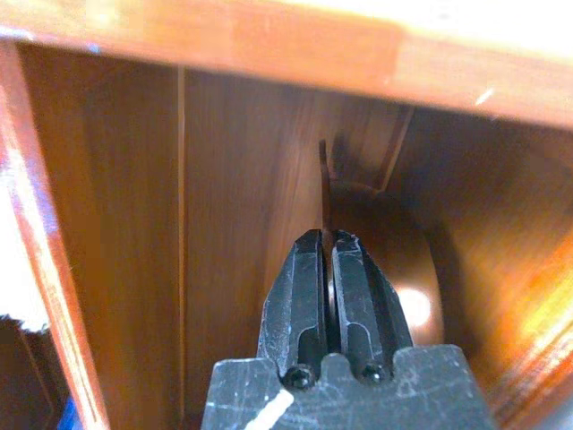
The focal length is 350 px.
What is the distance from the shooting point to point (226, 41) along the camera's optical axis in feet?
0.224

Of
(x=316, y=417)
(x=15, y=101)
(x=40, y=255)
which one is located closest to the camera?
(x=316, y=417)

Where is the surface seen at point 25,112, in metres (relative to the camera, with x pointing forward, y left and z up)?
(0.078, 0.058, 0.022)

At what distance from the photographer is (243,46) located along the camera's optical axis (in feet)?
0.225

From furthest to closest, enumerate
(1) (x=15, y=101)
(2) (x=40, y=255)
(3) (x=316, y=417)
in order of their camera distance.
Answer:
1. (2) (x=40, y=255)
2. (1) (x=15, y=101)
3. (3) (x=316, y=417)

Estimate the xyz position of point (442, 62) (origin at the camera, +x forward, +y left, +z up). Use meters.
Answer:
(0.073, -0.033, 0.031)

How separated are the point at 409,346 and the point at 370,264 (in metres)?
0.021

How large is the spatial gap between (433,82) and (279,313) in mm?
59

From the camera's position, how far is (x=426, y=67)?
73 mm

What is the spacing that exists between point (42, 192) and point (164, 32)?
0.055 m

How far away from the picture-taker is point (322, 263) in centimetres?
9.0

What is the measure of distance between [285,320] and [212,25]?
0.060 m

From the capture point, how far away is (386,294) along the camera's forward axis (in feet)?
0.257

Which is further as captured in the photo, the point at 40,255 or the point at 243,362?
the point at 40,255

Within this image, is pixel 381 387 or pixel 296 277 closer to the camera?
pixel 381 387

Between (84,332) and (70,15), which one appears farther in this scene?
(84,332)

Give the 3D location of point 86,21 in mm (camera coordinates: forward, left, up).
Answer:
(65, 36, 35)

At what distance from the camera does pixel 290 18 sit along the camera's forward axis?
0.216 feet

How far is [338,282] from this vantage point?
0.262 ft

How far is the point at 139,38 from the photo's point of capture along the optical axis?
6.8 cm

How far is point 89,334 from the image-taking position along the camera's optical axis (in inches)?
5.06
